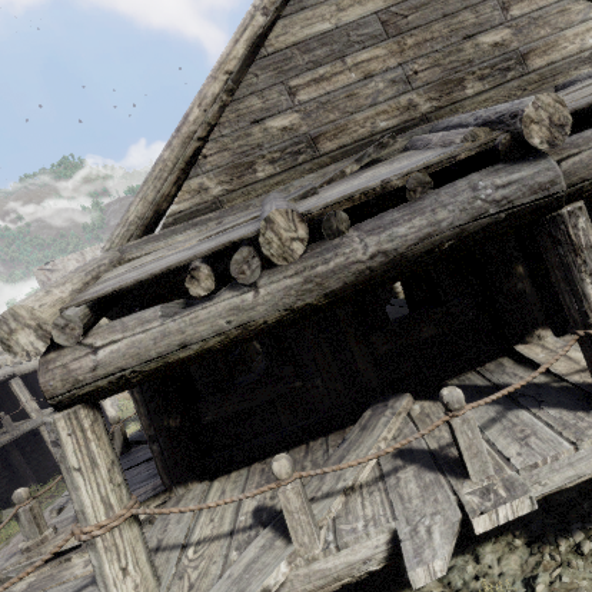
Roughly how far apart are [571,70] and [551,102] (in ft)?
10.8

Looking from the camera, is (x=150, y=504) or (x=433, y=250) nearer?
(x=433, y=250)

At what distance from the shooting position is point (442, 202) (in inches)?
144

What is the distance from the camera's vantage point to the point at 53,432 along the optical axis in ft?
12.9

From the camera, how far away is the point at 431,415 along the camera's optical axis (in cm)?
503

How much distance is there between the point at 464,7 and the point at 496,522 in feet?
20.0

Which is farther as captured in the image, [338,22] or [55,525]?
[55,525]

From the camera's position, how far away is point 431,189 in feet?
12.5

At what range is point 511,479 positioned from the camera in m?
3.39

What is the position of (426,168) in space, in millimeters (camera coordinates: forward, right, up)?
(3833, 1126, 1086)

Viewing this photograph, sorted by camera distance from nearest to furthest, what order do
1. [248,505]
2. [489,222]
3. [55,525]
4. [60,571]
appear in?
1. [489,222]
2. [248,505]
3. [60,571]
4. [55,525]

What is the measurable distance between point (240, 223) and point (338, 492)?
2.81 m

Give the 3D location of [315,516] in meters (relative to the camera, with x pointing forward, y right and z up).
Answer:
(3.95, 0.18, -1.94)

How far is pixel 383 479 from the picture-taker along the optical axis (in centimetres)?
419

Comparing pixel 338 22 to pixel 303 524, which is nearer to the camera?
pixel 303 524

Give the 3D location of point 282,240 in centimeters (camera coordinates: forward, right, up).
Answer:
(381, -9, 45)

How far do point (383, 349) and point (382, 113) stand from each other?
3.13 meters

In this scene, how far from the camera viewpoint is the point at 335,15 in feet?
19.7

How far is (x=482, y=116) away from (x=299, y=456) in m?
4.20

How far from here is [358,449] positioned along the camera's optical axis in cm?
468

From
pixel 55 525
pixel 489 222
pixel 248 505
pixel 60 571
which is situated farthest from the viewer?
pixel 55 525

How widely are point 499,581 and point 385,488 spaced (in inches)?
50.4

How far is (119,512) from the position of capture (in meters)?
3.87
